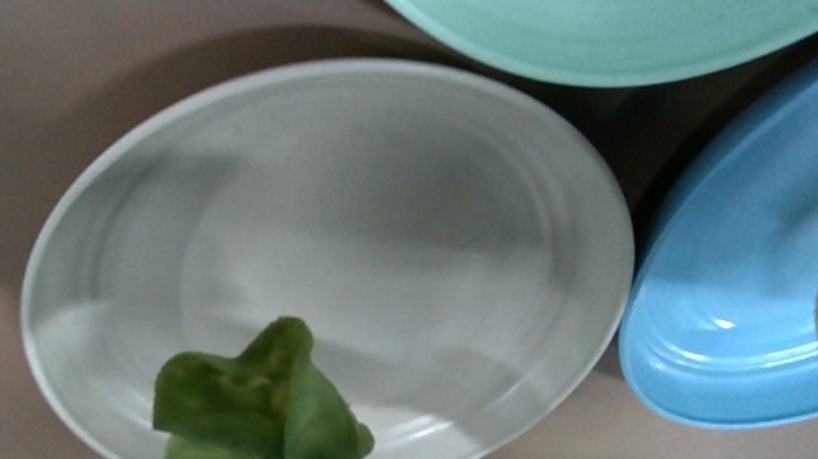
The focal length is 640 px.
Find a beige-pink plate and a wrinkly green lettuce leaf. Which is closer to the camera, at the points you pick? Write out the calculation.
Beige-pink plate: at (350, 232), depth ≈ 20.4 cm
Wrinkly green lettuce leaf: at (247, 397), depth ≈ 14.0 cm
Depths: 14.0 < 20.4
Closer to the camera: wrinkly green lettuce leaf
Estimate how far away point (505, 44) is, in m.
0.15
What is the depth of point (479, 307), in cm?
23.4
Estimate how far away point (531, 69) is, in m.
0.15
